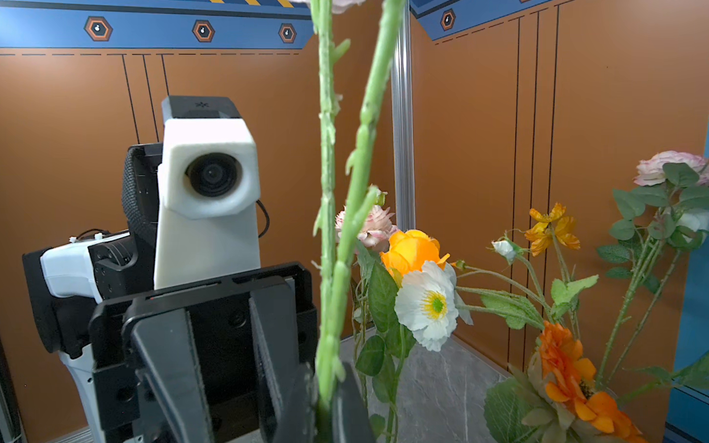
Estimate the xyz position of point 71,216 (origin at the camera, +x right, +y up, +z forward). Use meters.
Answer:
(-0.580, 0.010, 0.620)

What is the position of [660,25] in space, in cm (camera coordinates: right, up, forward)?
(44.5, 27.1, 50.2)

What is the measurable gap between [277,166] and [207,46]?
0.303 metres

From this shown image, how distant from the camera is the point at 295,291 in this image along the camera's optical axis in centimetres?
17.7

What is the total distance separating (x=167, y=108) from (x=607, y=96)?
2.263 ft

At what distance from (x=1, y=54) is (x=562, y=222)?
3.273 feet

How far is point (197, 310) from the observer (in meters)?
0.138

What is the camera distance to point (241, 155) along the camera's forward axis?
11.8 cm

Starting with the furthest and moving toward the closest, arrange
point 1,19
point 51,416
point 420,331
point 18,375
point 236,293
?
point 51,416, point 18,375, point 1,19, point 420,331, point 236,293

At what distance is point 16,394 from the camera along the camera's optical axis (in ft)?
2.100

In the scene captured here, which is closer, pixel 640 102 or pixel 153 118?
pixel 640 102

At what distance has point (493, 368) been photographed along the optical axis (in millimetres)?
864

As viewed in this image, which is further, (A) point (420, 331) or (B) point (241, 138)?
(A) point (420, 331)

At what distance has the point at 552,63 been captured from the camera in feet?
2.069

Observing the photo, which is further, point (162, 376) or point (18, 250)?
point (18, 250)

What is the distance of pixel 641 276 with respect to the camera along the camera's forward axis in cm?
50.9

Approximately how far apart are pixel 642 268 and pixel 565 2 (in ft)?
1.424

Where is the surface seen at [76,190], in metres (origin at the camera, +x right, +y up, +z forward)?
(-0.567, 0.059, 0.615)

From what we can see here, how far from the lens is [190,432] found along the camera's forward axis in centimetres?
10.0

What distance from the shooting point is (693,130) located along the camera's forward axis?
50.6cm

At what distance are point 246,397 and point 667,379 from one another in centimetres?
45.7

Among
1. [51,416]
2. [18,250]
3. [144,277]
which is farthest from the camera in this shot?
[51,416]

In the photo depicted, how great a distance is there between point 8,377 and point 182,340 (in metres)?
0.849
